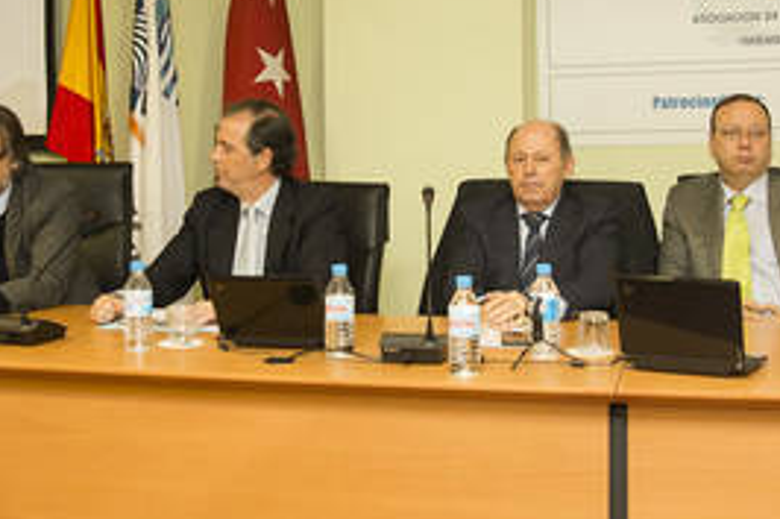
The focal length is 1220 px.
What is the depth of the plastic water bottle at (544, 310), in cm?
289.3
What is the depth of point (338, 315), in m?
2.703
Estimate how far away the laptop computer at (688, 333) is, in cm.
244.3
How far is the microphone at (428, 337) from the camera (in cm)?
260.2
